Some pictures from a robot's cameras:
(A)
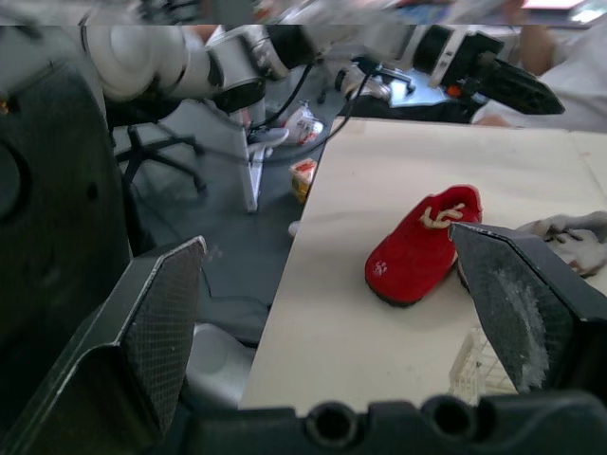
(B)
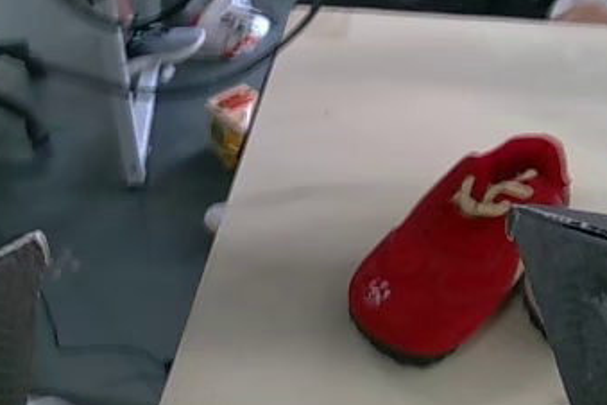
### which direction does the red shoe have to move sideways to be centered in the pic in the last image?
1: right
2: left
2: left

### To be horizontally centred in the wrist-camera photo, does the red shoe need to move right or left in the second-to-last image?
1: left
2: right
1: left

